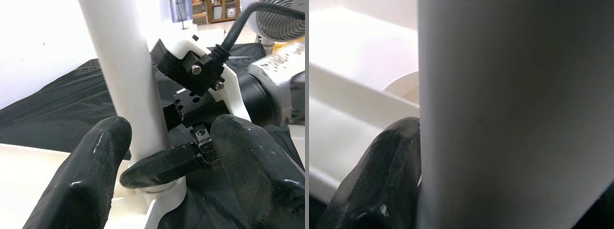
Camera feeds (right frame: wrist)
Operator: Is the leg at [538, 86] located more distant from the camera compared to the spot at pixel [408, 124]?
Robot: no
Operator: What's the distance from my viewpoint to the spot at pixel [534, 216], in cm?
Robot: around 5.6 cm
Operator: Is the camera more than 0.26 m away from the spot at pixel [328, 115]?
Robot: no
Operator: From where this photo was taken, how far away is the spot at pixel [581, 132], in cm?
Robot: around 5.5 cm
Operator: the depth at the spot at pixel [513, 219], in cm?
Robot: around 5.6 cm
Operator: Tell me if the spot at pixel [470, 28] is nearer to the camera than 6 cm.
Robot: yes
